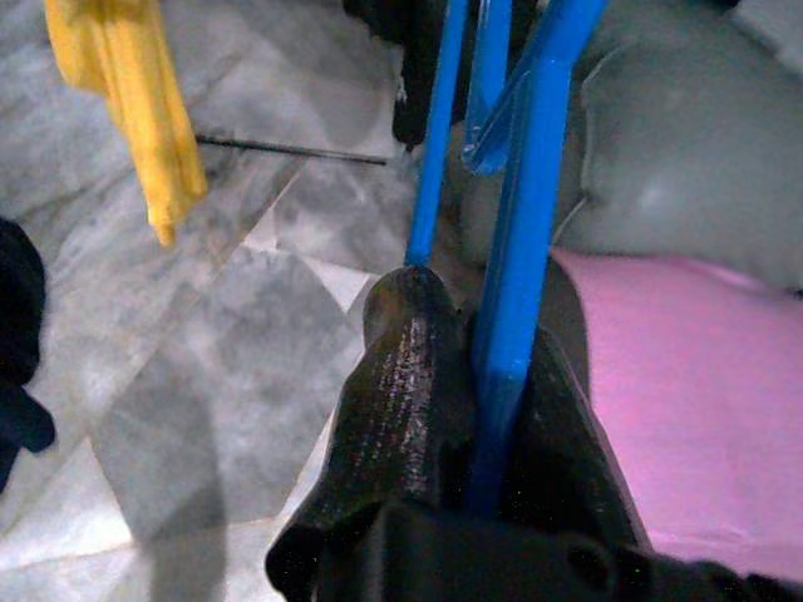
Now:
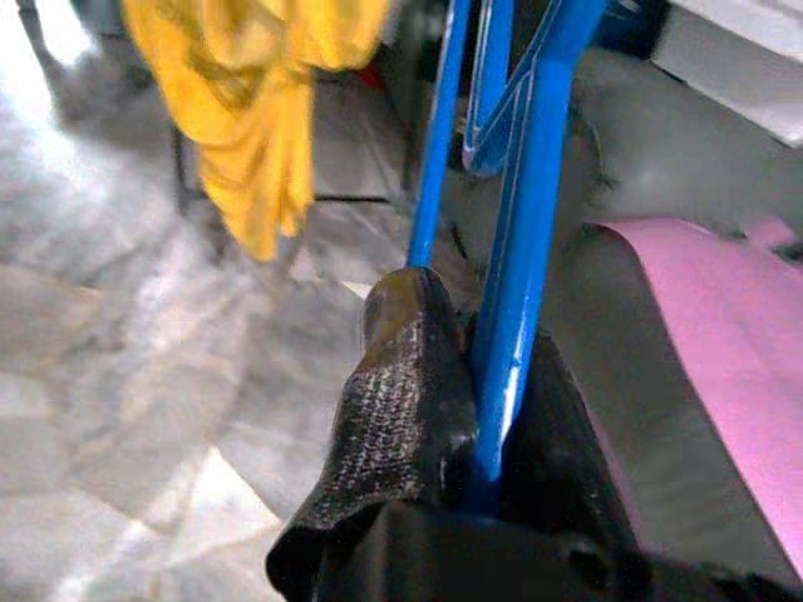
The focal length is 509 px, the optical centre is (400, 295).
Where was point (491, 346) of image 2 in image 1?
on the gripper
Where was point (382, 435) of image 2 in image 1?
on the gripper
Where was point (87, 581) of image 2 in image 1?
out of view
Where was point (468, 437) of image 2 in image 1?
on the gripper
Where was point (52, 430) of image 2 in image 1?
out of view
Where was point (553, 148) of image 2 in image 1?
on the gripper
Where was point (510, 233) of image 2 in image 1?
on the gripper
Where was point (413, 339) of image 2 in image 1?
on the gripper
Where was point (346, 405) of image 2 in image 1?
on the gripper
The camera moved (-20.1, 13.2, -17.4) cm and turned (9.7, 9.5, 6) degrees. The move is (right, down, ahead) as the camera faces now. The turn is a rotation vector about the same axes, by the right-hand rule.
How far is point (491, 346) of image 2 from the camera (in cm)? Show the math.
Same point in image 1: it moves with the camera, so can't triangulate
Depth by eye ≈ 6.5 cm
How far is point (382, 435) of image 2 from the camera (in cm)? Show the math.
Same point in image 1: it moves with the camera, so can't triangulate
Depth by eye ≈ 5.9 cm
